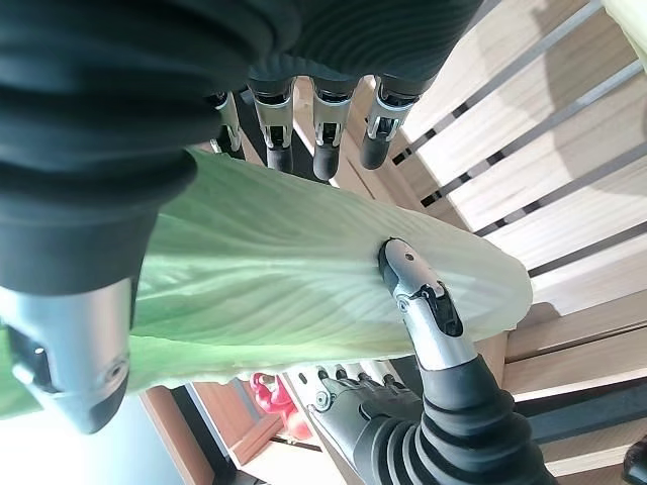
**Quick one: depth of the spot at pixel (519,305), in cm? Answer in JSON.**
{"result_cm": 20.4}

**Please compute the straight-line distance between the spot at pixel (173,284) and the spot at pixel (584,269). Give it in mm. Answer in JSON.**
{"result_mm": 516}

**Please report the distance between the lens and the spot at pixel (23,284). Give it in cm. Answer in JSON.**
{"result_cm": 5.8}

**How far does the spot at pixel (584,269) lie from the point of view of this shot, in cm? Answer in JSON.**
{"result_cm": 42.0}

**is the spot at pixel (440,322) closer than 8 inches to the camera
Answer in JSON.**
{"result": true}

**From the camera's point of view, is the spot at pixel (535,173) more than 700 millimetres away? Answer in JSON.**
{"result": false}

